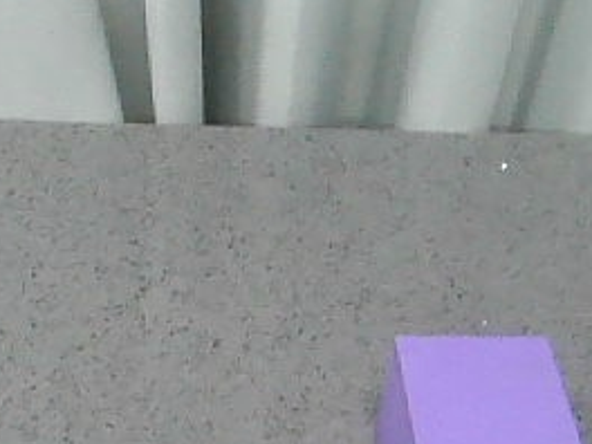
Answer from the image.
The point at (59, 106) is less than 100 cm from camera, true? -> Yes
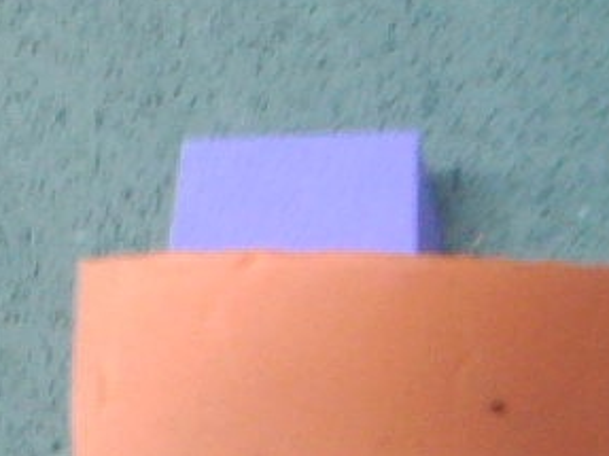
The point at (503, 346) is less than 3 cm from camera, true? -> No
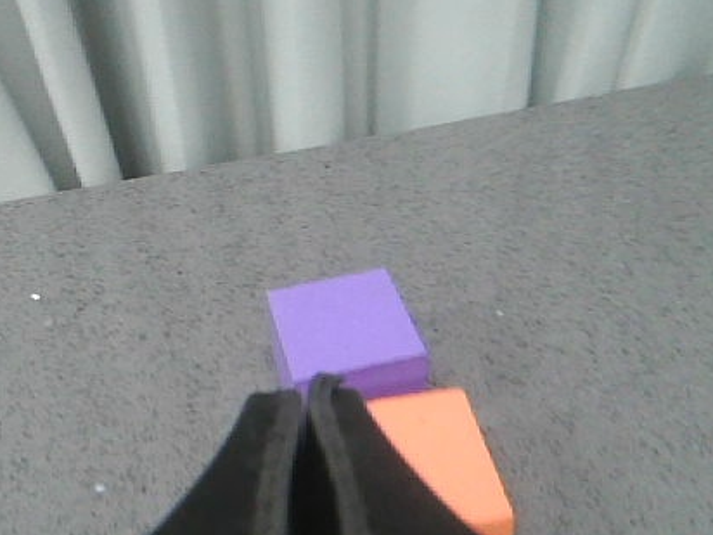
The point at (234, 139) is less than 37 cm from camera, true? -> No
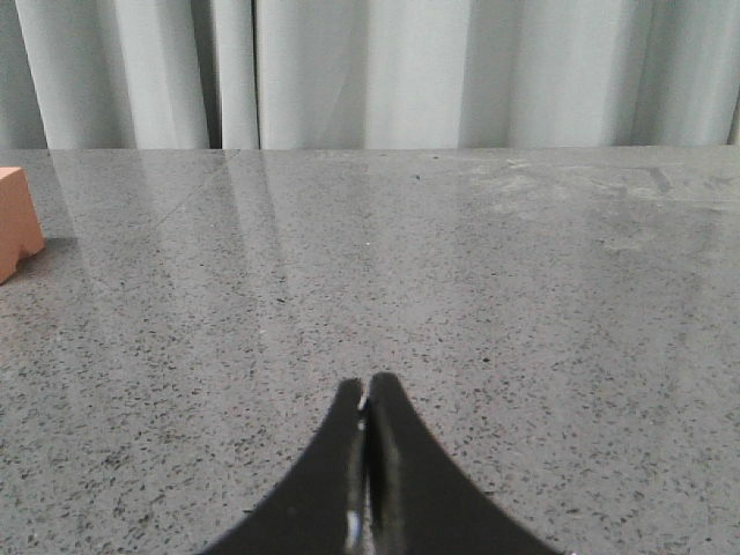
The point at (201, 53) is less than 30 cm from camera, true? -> No
